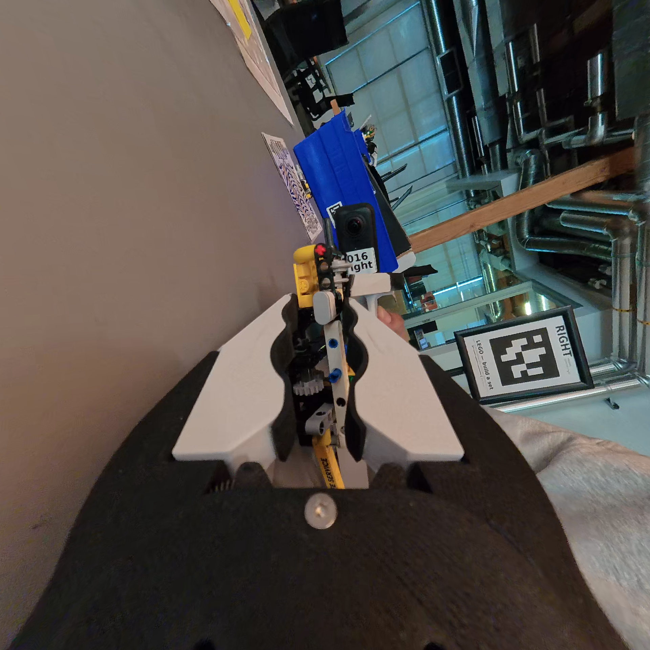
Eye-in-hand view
(1) How far back from the lens is the framed marker sign at 520,355? No need to be exact. Tell me briefly.
Solution: The depth of the framed marker sign at 520,355 is 818mm.
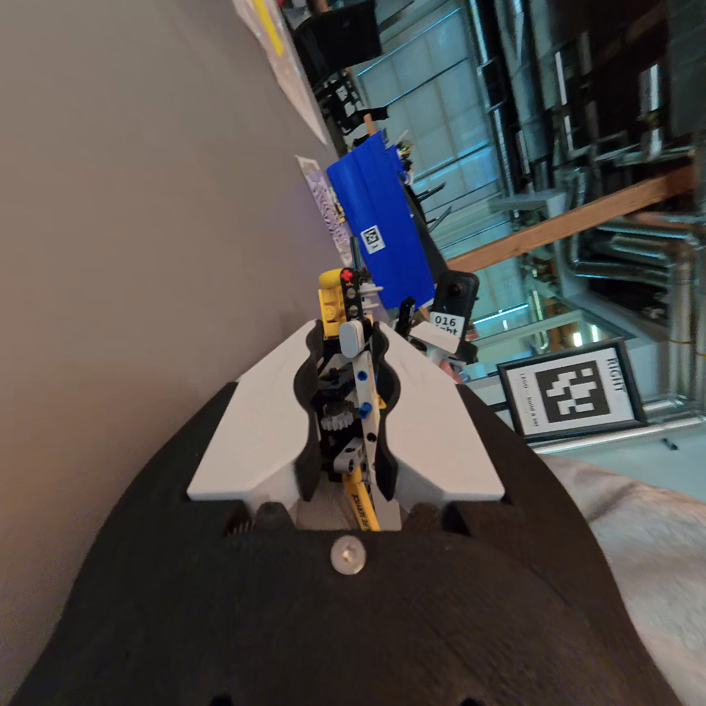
(2) How far back from the lens is point 67,171? No need to be exact. Tell me briefly.
Solution: The depth of point 67,171 is 99mm.
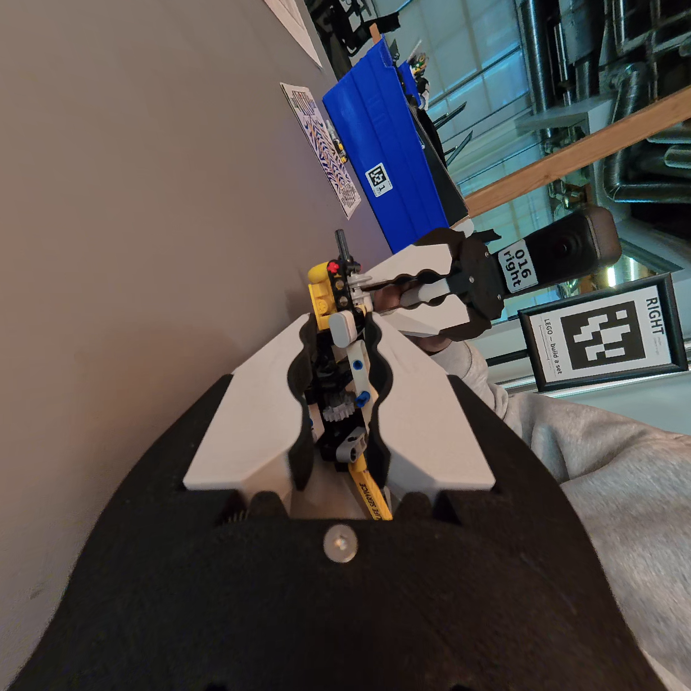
(3) How far back from the lens is the framed sign at 598,333? No need to be exact. Tell me briefly.
Solution: The depth of the framed sign at 598,333 is 748mm.
